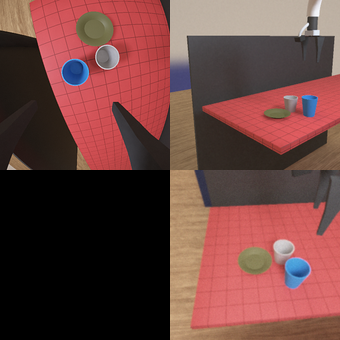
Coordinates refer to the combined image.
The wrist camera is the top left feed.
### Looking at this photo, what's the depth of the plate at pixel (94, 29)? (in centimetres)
32.7 centimetres

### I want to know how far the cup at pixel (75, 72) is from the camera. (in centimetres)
38.0 centimetres

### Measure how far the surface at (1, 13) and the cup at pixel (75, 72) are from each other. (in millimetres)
1851 millimetres

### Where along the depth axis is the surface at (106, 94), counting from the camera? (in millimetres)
419 millimetres

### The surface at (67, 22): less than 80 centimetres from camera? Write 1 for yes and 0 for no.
1

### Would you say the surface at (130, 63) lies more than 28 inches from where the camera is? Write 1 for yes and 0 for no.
0

